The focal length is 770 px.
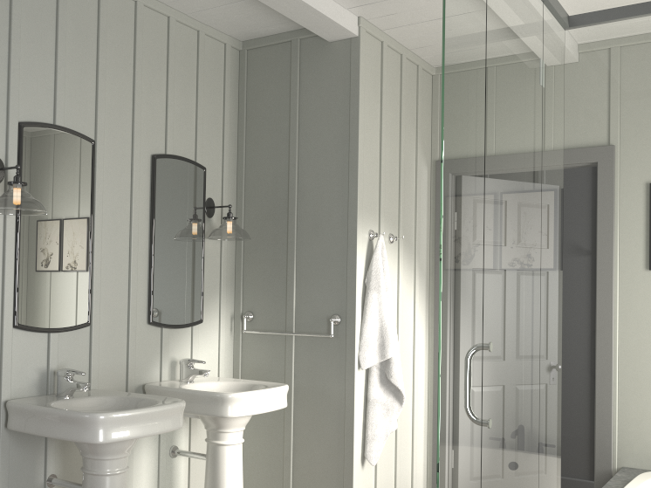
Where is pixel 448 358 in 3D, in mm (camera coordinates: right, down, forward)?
(279, 261, 1792)

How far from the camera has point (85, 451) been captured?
114 inches

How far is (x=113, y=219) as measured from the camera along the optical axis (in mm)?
3501

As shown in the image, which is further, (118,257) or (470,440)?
(118,257)

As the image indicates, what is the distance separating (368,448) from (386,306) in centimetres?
74

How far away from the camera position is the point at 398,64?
4.51m

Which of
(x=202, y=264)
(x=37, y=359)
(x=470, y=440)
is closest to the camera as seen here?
(x=470, y=440)

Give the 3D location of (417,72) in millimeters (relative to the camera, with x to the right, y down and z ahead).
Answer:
(543, -1019, 4753)

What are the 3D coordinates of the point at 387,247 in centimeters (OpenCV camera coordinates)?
(34, 2, 434)

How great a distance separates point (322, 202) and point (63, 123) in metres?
1.45

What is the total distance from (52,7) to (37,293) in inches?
48.0

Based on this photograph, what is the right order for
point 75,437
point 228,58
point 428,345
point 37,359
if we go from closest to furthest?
point 75,437 < point 37,359 < point 228,58 < point 428,345

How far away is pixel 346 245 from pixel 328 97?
80 centimetres

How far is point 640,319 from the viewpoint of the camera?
5.29 feet

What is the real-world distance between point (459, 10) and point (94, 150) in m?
2.04

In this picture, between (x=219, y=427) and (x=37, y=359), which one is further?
(x=219, y=427)

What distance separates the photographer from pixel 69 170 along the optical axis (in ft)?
10.7

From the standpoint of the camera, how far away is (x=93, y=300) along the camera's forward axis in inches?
132

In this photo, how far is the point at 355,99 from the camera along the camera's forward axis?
13.3 feet

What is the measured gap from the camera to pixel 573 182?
1.69 metres

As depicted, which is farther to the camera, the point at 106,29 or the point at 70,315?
the point at 106,29

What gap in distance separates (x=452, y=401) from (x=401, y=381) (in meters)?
2.29

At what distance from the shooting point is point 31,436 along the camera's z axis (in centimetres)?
304
